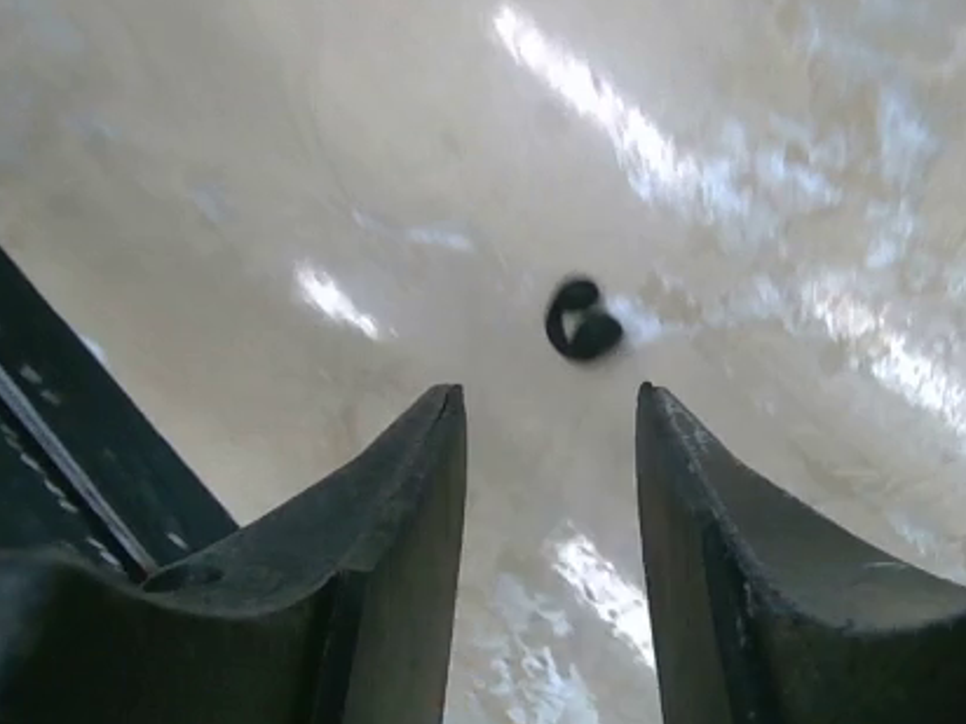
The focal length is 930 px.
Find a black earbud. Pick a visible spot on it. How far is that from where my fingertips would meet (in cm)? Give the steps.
Where the fingertips would meet: pixel (549, 406), depth ≈ 14.9 cm
Black earbud: pixel (594, 338), depth ≈ 28.2 cm
Ahead = object depth - fingertip depth = 28.2 - 14.9 = 13.3 cm
Right of the fingertips ≈ 1.2 cm
Down from the fingertips ≈ -0.5 cm
Total distance = sqrt(ahead^2 + right^2 + down^2) = sqrt(13.3^2 + 1.2^2 + (-0.5)^2) = 13.4 cm
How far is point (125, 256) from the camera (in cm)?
33.6
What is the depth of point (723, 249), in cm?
28.7
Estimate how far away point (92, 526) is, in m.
0.32
